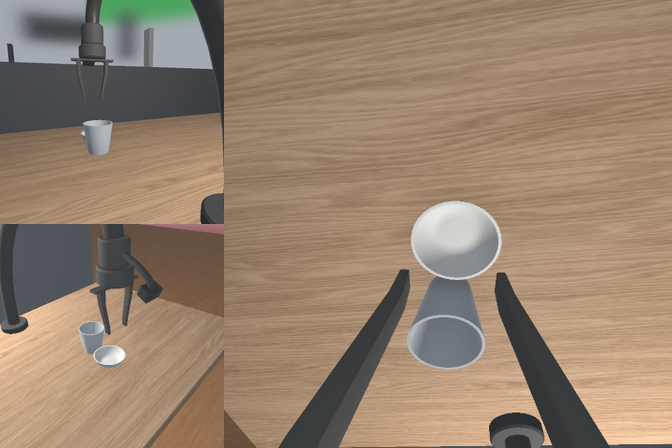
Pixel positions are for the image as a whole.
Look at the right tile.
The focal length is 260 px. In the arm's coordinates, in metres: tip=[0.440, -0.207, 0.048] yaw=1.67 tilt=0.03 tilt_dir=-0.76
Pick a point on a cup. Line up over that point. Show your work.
Cup: pixel (447, 333)
Spot straight below the gripper: (457, 206)
Error right in the picture ≈ -0.005 m
Error up in the picture ≈ -0.144 m
Picture right, in the arm's axes = (cos(yaw), sin(yaw)) = (cos(1.67), sin(1.67)) = (-0.099, 0.995)
Picture up, in the arm's axes = (-sin(yaw), cos(yaw)) = (-0.995, -0.099)
Move = error right × picture right + error up × picture up = -0.005 × (-0.099, 0.995) + (-0.144) × (-0.995, -0.099) = (0.144, 0.009) m
Target = tip + move = (0.440, -0.207) + (0.144, 0.009) = (0.584, -0.198) m
Distance to move = √(0.144² + 0.009²) = 0.144 m
Lined up to begin with (within 0.02 m)? 0.144 ≥ 0.02, so no
